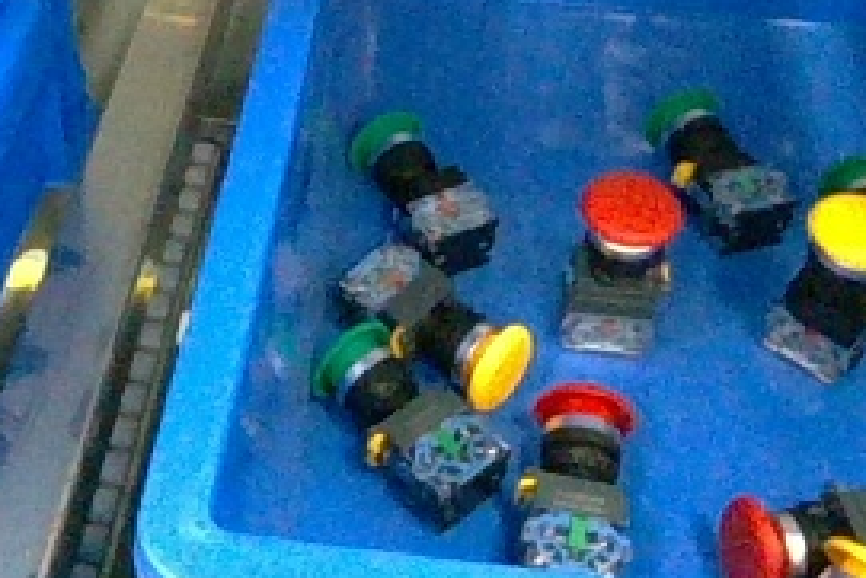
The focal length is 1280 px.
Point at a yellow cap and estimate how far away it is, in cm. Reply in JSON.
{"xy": [861, 234], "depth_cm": 52.1}
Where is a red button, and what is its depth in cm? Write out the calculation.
Location: (634, 212)
Endpoints: (583, 212), (682, 212)
Size in the image = 682 − 583 = 99 px
True size ≈ 4.2 cm
Depth = focal length × true size ÷ size in the image = 1280 × 4.2 ÷ 99 = 54.3 cm
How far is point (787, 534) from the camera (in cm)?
43.1
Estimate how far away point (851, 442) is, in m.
0.507
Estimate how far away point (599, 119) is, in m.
0.667
